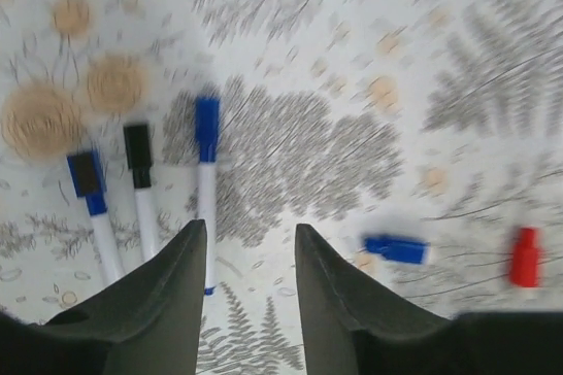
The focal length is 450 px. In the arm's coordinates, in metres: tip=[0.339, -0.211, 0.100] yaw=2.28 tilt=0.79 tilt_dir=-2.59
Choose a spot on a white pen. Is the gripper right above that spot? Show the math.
White pen: pixel (86, 170)
Where the gripper would land: (229, 194)
Gap right in the image ≈ -0.071 m
Gap up in the image ≈ 0.015 m
Image right, in the arm's axes = (cos(yaw), sin(yaw)) = (cos(2.28), sin(2.28)) = (-0.651, 0.759)
Image up, in the arm's axes = (-sin(yaw), cos(yaw)) = (-0.759, -0.651)
Move = gap right * image right + gap up * image up = -0.071 * (-0.651, 0.759) + 0.015 * (-0.759, -0.651) = (0.035, -0.064) m
Goal = tip + move = (0.339, -0.211) + (0.035, -0.064) = (0.374, -0.275) m
Length of the move = sqrt(0.035^2 + (-0.064)^2) = 0.073 m
Lined up (within 0.02 m)? 0.073 >= 0.02, so no
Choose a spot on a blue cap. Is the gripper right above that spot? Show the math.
Blue cap: pixel (207, 104)
Where the gripper would land: (229, 194)
Gap right in the image ≈ -0.012 m
Gap up in the image ≈ 0.047 m
Image right, in the arm's axes = (cos(yaw), sin(yaw)) = (cos(2.28), sin(2.28)) = (-0.651, 0.759)
Image up, in the arm's axes = (-sin(yaw), cos(yaw)) = (-0.759, -0.651)
Move = gap right * image right + gap up * image up = -0.012 * (-0.651, 0.759) + 0.047 * (-0.759, -0.651) = (-0.028, -0.040) m
Goal = tip + move = (0.339, -0.211) + (-0.028, -0.040) = (0.311, -0.251) m
Length of the move = sqrt((-0.028)^2 + (-0.040)^2) = 0.049 m
Lined up (within 0.02 m)? 0.049 >= 0.02, so no
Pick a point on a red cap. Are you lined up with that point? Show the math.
Red cap: pixel (526, 250)
Where the gripper would land: (229, 194)
Gap right in the image ≈ 0.172 m
Gap up in the image ≈ -0.034 m
Image right, in the arm's axes = (cos(yaw), sin(yaw)) = (cos(2.28), sin(2.28)) = (-0.651, 0.759)
Image up, in the arm's axes = (-sin(yaw), cos(yaw)) = (-0.759, -0.651)
Move = gap right * image right + gap up * image up = 0.172 * (-0.651, 0.759) + (-0.034) * (-0.759, -0.651) = (-0.086, 0.153) m
Goal = tip + move = (0.339, -0.211) + (-0.086, 0.153) = (0.253, -0.058) m
Length of the move = sqrt((-0.086)^2 + 0.153^2) = 0.176 m
Lined up (within 0.02 m)? 0.176 >= 0.02, so no
